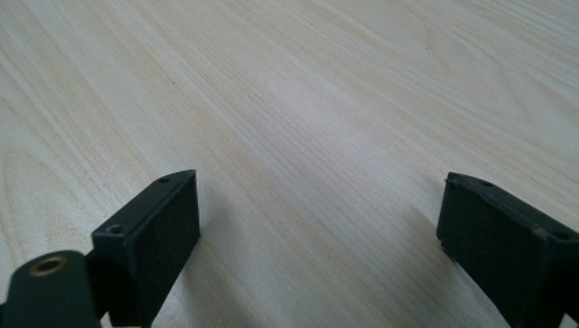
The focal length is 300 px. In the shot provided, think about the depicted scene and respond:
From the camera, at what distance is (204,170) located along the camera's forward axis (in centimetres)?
11.3

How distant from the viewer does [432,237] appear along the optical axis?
10.0 cm

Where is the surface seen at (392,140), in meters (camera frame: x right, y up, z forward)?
(0.041, 0.009, 0.119)

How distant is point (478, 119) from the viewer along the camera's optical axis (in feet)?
0.405

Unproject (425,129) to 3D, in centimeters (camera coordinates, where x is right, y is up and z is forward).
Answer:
(5.6, 1.4, 12.1)

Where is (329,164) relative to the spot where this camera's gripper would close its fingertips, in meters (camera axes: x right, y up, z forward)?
(0.007, 0.006, 0.001)

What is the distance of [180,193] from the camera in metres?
0.076

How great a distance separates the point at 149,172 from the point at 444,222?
102 mm

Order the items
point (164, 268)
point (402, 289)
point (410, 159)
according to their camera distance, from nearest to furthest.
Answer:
point (164, 268)
point (402, 289)
point (410, 159)

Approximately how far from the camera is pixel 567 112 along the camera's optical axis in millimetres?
125

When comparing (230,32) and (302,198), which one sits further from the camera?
(230,32)

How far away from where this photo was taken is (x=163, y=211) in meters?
0.067

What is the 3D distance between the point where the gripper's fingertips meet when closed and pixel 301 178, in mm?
5

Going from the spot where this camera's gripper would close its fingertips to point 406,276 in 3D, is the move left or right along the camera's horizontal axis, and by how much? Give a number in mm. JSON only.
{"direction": "right", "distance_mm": 29}

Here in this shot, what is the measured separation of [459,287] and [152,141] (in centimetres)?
12.2

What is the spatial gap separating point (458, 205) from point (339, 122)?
5.9 cm

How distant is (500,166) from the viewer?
0.113m

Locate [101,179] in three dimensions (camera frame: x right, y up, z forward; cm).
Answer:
(-7.0, -0.6, 11.1)

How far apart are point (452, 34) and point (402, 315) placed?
0.443ft

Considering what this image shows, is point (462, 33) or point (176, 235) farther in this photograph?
point (462, 33)

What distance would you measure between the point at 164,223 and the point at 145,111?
76 millimetres

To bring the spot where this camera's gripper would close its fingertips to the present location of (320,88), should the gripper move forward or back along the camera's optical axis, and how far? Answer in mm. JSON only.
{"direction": "forward", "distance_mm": 20}

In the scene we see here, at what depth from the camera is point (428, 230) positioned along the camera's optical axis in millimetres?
101

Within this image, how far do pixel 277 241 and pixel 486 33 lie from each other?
14.8cm

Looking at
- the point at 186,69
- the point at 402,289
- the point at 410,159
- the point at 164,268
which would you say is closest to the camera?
the point at 164,268

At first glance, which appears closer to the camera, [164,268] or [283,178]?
[164,268]

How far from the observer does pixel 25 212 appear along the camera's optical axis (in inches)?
4.13
